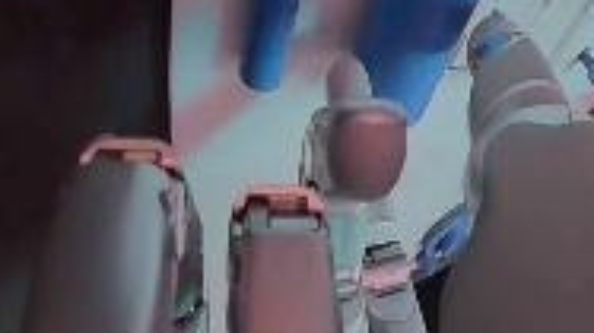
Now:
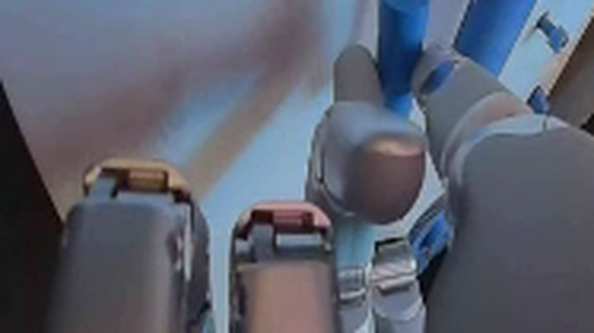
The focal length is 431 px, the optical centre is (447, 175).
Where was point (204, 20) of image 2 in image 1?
out of view
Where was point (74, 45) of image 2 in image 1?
out of view
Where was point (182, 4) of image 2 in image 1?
out of view
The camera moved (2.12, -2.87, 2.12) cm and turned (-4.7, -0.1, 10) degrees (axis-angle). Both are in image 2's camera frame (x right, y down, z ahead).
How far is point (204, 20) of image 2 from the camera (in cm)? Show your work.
Same point in image 1: out of view, so can't triangulate
Depth by eye ~ 9.8 cm
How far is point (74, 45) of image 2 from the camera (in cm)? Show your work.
Same point in image 1: out of view, so can't triangulate
Depth by eye ~ 7.3 cm
